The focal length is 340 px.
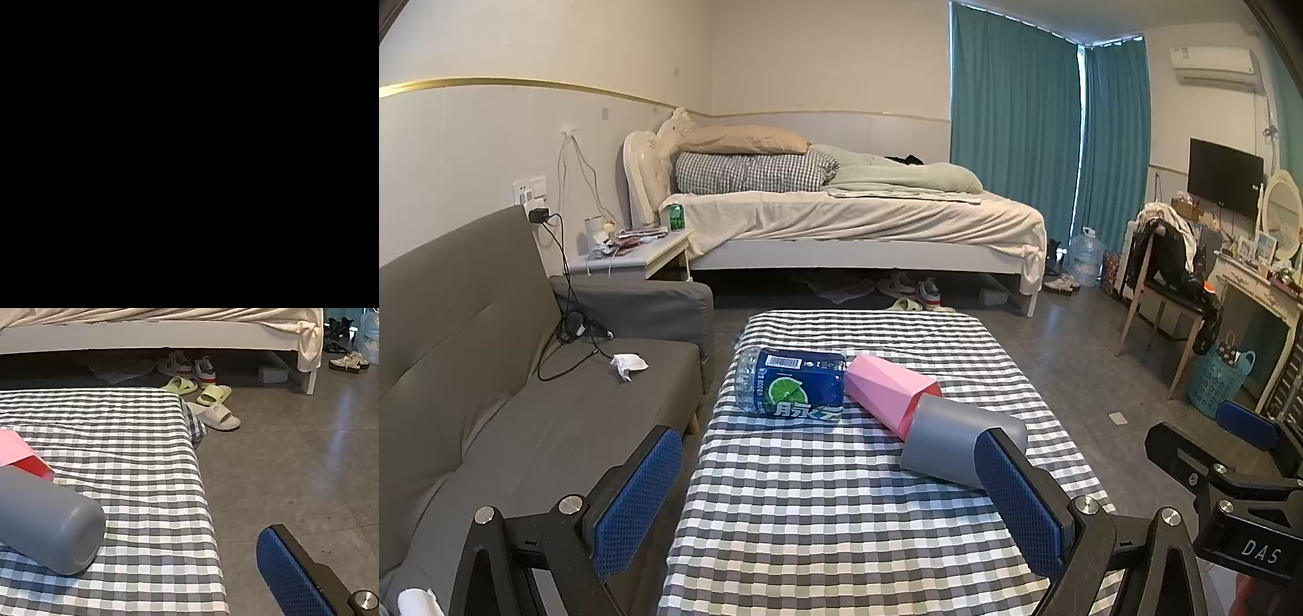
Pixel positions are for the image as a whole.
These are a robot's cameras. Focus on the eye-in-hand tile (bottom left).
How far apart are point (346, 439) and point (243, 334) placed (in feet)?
2.33

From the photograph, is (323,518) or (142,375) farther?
(142,375)

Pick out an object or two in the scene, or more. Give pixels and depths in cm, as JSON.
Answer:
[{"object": "pink faceted cup", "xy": [9, 452], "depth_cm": 31.3}, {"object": "grey cup", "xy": [39, 519], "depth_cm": 24.2}]

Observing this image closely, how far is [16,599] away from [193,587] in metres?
0.15

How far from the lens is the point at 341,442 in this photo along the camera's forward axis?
58.26 inches

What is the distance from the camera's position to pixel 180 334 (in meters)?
1.57

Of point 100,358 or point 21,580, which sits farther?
point 100,358

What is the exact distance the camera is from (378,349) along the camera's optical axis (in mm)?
2423

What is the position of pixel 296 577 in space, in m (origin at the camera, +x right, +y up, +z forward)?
(0.032, -0.033, 0.093)

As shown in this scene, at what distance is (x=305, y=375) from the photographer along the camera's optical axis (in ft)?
5.97

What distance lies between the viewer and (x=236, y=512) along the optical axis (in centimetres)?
109.3

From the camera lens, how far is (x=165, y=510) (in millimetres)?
356

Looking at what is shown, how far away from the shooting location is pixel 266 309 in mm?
1547

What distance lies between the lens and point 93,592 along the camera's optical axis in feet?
0.87

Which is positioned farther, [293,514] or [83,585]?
[293,514]

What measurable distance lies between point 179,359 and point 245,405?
477 mm

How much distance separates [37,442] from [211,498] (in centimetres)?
76.4

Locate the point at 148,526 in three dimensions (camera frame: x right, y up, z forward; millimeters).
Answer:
(-39, -64, 335)
